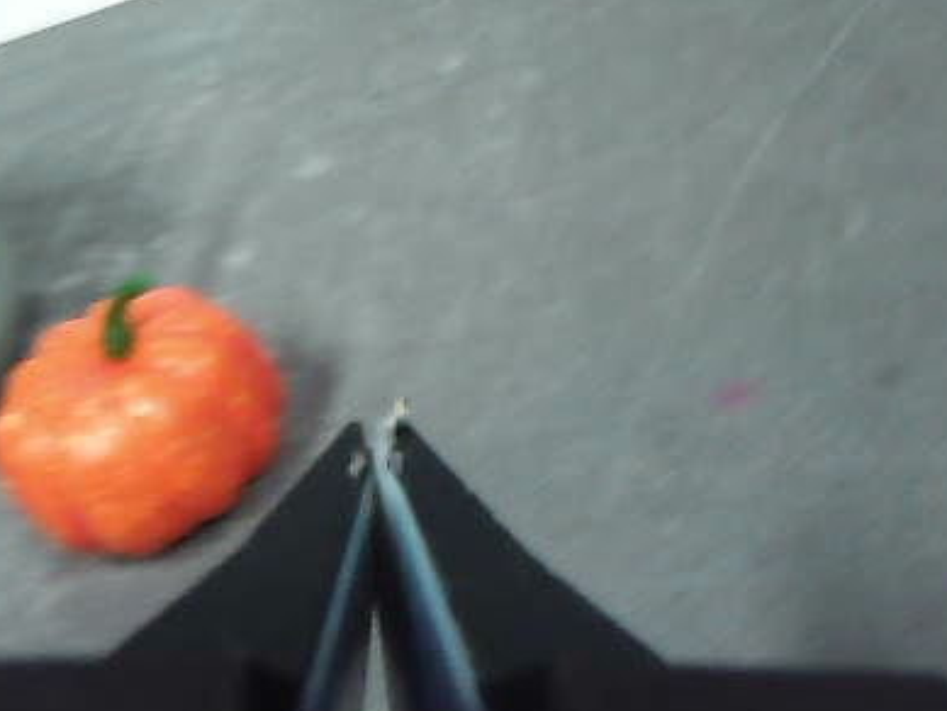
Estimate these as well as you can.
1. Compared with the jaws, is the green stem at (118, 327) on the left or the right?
Left
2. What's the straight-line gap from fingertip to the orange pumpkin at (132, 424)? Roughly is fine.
Approximately 18 cm
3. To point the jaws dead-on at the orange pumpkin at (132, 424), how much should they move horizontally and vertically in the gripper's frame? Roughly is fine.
Left by 7 cm, then down by 8 cm
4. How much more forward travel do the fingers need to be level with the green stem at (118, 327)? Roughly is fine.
Approximately 17 cm
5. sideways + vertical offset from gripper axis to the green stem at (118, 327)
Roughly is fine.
Left by 8 cm, then down by 7 cm
